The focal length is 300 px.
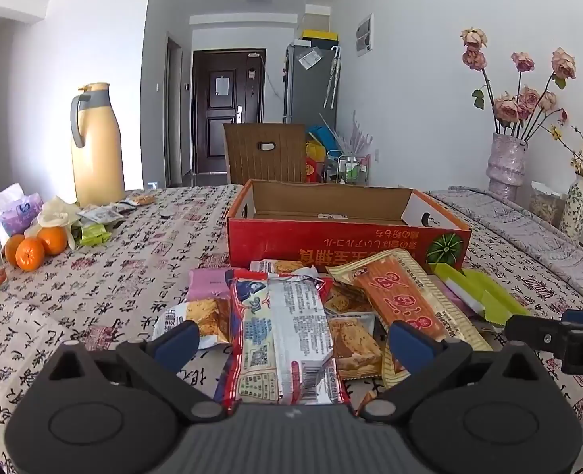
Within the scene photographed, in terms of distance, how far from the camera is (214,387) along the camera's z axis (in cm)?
19.8

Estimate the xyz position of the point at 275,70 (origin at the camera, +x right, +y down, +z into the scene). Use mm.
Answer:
(-261, -2624, 4171)

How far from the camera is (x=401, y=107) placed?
1610mm

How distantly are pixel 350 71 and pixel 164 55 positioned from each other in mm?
2093

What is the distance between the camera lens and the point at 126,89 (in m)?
2.190

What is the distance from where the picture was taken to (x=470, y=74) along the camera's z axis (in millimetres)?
950

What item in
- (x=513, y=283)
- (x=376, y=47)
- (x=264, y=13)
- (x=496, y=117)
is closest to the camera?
(x=513, y=283)

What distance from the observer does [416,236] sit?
0.349 meters

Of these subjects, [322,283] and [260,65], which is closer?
[322,283]

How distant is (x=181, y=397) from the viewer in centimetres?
5.9

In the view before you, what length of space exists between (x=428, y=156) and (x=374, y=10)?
139.6cm

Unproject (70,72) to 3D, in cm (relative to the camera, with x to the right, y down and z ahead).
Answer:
(-216.9, -165.0, 196.0)

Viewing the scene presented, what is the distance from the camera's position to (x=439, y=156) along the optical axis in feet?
4.195

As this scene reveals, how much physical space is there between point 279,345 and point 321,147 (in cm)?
268.0

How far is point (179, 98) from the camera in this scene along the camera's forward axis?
356.4 centimetres

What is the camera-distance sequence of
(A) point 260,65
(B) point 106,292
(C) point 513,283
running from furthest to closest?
(A) point 260,65
(C) point 513,283
(B) point 106,292

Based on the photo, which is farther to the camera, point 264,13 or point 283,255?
point 264,13

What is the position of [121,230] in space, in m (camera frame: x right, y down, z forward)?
(-0.308, -0.015, 0.477)

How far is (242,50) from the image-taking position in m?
3.981

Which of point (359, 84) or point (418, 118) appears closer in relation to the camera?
point (418, 118)

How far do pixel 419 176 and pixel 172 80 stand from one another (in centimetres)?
350.3

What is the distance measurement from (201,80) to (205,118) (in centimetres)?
64.7

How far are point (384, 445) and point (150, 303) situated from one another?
0.301 m
